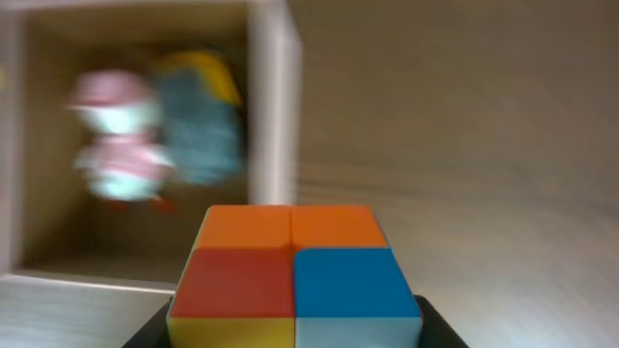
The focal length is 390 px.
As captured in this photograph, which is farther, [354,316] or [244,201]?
[244,201]

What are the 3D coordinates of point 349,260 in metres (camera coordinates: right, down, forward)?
(0.008, 0.018, 0.083)

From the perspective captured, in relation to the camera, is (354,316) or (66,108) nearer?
(354,316)

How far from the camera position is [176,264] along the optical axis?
30.3cm

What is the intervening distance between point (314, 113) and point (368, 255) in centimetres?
25.2

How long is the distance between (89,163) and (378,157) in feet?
0.833

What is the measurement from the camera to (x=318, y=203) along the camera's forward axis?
32.8 centimetres

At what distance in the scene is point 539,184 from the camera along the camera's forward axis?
313mm

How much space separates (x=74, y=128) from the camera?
31.3 centimetres

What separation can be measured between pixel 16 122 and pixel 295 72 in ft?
0.698

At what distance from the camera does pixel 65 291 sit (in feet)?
1.146

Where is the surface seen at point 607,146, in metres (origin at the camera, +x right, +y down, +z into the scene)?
(0.223, -0.021, 0.309)

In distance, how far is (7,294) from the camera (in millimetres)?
354

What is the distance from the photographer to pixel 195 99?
0.265 m

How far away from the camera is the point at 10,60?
0.813 feet

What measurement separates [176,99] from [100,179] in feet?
0.326

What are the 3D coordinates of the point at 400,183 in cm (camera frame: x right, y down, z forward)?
(7.3, 0.8, 32.2)

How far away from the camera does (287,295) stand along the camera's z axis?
7.3cm

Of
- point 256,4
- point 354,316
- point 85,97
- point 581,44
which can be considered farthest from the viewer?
point 581,44

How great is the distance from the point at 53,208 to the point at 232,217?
10.52 inches

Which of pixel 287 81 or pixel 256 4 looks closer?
pixel 256 4

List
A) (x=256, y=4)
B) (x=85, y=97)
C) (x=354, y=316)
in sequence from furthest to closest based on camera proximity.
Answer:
(x=85, y=97) > (x=256, y=4) > (x=354, y=316)

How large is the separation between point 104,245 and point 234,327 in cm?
33.0
